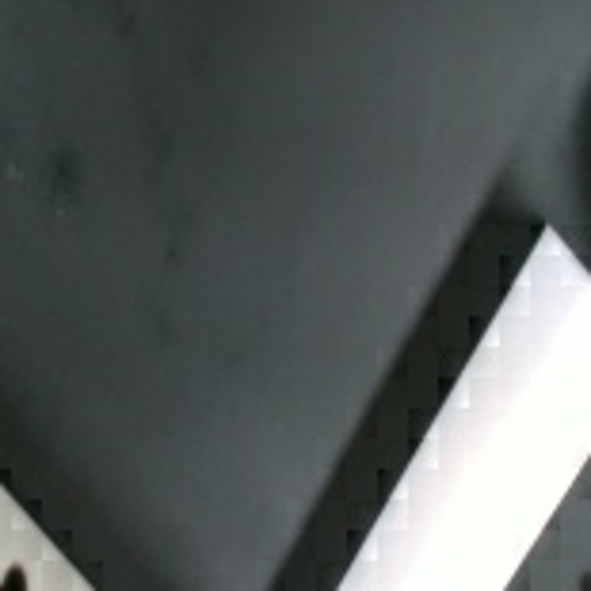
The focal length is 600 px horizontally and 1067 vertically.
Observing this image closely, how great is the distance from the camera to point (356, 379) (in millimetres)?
197

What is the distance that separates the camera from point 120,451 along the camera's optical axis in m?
0.198

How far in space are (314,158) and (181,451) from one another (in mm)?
71

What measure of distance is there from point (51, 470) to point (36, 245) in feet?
0.146

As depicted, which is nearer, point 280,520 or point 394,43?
point 394,43

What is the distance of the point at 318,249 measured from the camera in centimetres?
18.8

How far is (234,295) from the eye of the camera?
0.190 metres

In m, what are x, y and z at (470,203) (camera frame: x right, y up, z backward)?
(0.053, 0.016, -0.188)

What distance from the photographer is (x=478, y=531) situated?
174 millimetres

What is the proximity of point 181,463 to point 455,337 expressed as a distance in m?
0.093

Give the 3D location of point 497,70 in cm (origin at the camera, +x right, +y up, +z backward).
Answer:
(5.9, 3.7, -18.0)

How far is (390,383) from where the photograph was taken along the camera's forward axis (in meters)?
0.198

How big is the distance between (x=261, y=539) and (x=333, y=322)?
51 millimetres

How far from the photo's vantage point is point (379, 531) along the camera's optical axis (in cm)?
20.0

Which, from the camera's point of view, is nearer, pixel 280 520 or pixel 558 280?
pixel 558 280

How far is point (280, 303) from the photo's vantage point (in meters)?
0.191

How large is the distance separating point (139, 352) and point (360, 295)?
0.236ft

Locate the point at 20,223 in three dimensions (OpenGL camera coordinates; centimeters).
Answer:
(-8.5, 1.3, -18.2)

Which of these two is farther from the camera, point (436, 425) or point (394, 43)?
point (436, 425)

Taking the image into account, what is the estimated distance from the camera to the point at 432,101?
0.594 feet

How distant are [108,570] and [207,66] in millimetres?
105
